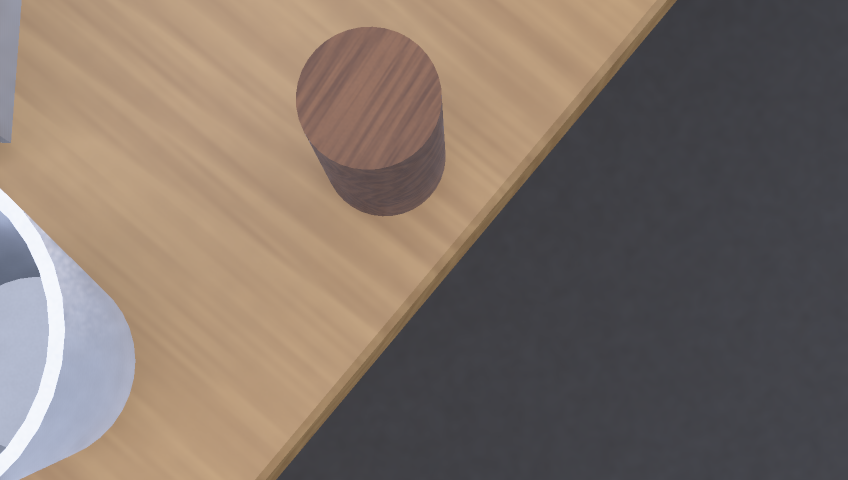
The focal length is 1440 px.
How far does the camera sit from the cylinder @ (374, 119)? Looks like 31.7 cm.
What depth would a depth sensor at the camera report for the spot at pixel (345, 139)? Somewhere near 31.6 cm.
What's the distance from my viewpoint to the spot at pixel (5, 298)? About 37.8 cm.
